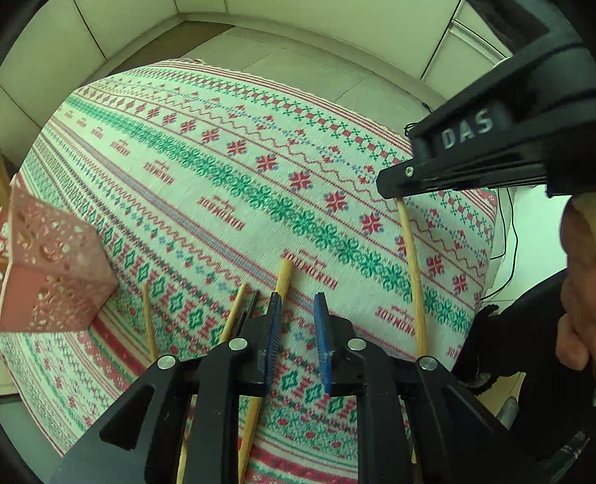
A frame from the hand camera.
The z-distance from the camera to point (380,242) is 6.2 inches.
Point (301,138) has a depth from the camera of 6.9 inches.
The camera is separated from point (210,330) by 5.5 inches.
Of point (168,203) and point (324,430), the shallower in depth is point (324,430).
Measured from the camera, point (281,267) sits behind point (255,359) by 2.9 inches.
